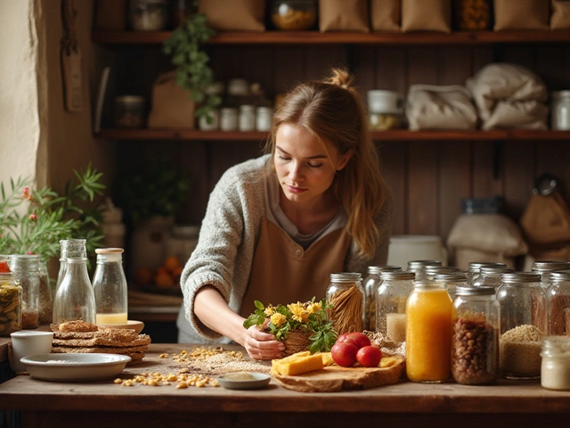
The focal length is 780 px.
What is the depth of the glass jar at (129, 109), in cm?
362.7
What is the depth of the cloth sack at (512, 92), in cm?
346.1
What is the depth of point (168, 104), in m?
3.588
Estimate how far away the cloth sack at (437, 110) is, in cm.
349.0
